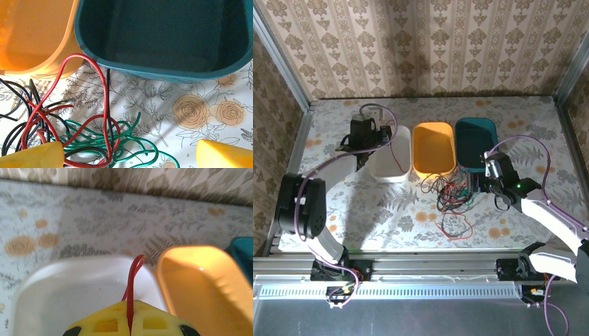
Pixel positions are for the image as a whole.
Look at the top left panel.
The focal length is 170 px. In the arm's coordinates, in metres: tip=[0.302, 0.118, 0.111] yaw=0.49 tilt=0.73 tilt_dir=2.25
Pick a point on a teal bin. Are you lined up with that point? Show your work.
Teal bin: at (160, 72)
Going straight down, the gripper lands at: (144, 141)
Gap right in the image ≈ 0.022 m
Gap up in the image ≈ 0.055 m
Image right, in the arm's axes = (cos(yaw), sin(yaw)) = (cos(0.49), sin(0.49)) = (0.882, 0.471)
Image up, in the arm's axes = (-sin(yaw), cos(yaw)) = (-0.471, 0.882)
Move = gap right × image right + gap up × image up = 0.022 × (0.882, 0.471) + 0.055 × (-0.471, 0.882) = (-0.007, 0.059) m
Goal = tip + move = (0.302, 0.118) + (-0.007, 0.059) = (0.295, 0.177) m
Distance to move = √((-0.007)² + 0.059²) = 0.059 m
Lined up (within 0.02 m)? 0.059 ≥ 0.02, so no
